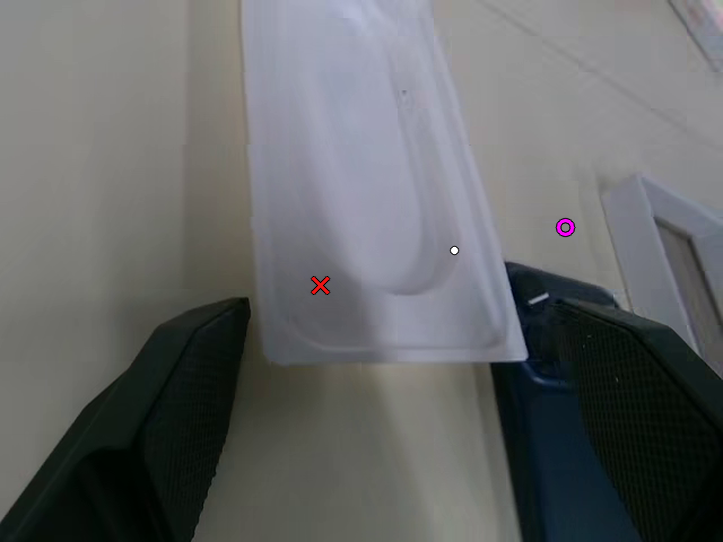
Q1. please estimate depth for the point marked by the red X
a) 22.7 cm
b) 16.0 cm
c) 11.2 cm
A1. c)

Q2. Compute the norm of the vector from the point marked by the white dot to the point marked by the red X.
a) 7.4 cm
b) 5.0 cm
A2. b)

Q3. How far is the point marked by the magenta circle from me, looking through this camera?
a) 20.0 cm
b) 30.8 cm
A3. a)

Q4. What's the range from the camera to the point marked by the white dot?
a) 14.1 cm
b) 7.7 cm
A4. a)

